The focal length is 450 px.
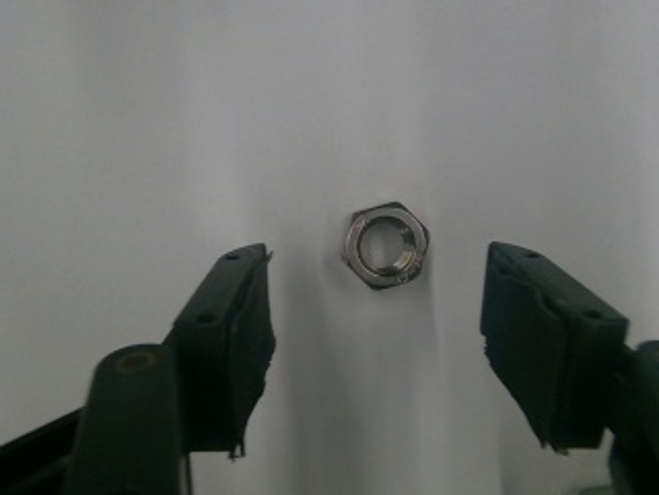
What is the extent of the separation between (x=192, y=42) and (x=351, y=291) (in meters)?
0.077

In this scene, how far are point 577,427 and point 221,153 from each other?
98 mm

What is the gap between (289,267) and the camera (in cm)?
12.0

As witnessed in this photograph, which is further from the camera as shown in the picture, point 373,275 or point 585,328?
point 373,275

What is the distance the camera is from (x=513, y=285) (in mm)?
82

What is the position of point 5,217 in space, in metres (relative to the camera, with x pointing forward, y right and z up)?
(0.117, -0.085, 0.008)

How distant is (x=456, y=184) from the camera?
12.0 cm

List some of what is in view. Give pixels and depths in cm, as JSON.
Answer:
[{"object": "small steel hex nut", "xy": [386, 246], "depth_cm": 11.9}]

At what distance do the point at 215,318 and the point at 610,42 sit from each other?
125 millimetres

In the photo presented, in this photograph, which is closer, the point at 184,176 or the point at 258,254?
the point at 258,254

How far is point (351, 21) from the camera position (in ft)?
0.381

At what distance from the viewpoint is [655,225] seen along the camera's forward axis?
12.2 centimetres

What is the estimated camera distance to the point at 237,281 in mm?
80

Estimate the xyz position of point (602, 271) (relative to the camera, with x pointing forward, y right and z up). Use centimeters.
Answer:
(12.3, 7.6, -0.7)

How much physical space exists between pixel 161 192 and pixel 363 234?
0.054 meters

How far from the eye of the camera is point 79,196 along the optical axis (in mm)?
117

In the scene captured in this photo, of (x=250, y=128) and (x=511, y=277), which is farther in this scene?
(x=250, y=128)

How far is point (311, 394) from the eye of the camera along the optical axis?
4.82 inches
